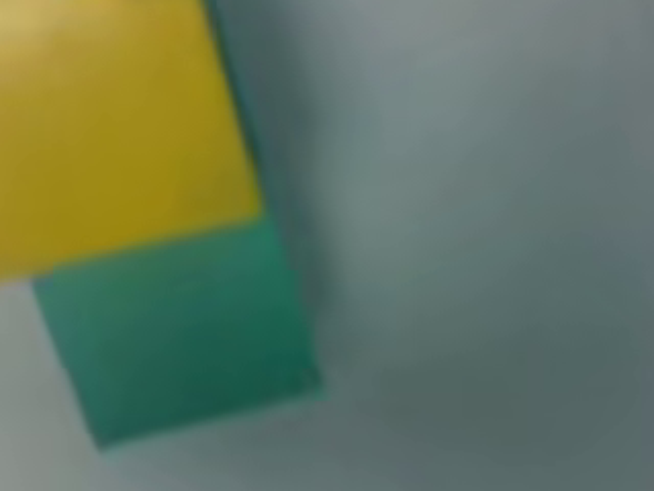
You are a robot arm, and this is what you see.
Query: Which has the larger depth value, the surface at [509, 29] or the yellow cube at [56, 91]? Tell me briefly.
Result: Farther: the surface at [509, 29]
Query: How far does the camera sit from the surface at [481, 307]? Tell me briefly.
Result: 23.8 centimetres or so.
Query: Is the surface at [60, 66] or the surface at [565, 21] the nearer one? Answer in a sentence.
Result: It's the surface at [60, 66].
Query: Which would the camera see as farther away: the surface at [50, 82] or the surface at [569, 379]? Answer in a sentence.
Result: The surface at [569, 379] lies farther out.
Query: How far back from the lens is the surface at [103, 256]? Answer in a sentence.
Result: I'd estimate 18.4 centimetres.
